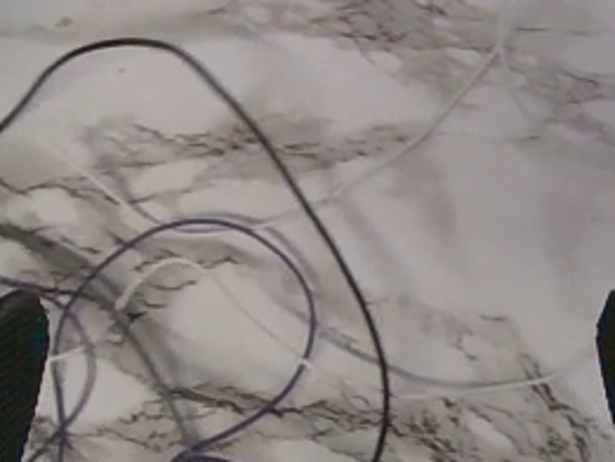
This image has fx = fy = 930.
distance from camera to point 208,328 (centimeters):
33.0
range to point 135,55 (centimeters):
36.4
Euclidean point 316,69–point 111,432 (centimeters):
15.2
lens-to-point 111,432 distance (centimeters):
32.4
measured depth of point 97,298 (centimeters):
33.8
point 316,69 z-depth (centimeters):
35.3
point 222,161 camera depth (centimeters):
34.7
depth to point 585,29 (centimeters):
34.4
